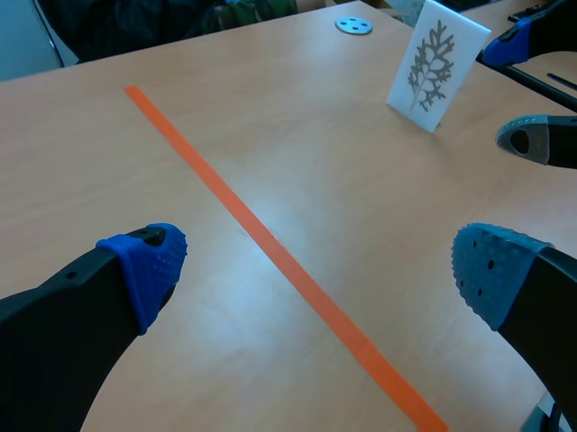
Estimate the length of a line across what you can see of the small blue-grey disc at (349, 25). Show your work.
Actual size ≈ 7.0 cm
Edge pixels: (335, 25), (371, 25)
Size in the image = 371 − 335 = 36 px
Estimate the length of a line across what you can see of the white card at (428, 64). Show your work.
Actual size ≈ 8.5 cm
Edge pixels: (404, 51), (462, 82)
Size in the image = √((462 − 404)² + (82 − 51)²) = 66 px
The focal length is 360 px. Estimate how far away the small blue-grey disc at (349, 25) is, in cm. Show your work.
Distance from the camera = focal length × actual size / size in the image = 360 × 7.0 / 36 = 70.0 cm
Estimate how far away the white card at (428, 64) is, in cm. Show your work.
Distance from the camera = focal length × actual size / size in the image = 360 × 8.5 / 66 = 46.4 cm
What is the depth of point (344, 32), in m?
0.640
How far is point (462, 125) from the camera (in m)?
0.507
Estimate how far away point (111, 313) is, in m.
0.084
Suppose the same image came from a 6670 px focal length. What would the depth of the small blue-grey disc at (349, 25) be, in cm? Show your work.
Distance from the camera = focal length × actual size / size in the image = 6670 × 7.0 / 36 = 1296.9 cm
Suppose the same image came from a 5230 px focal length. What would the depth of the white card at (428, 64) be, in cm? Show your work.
Distance from the camera = focal length × actual size / size in the image = 5230 × 8.5 / 66 = 673.6 cm
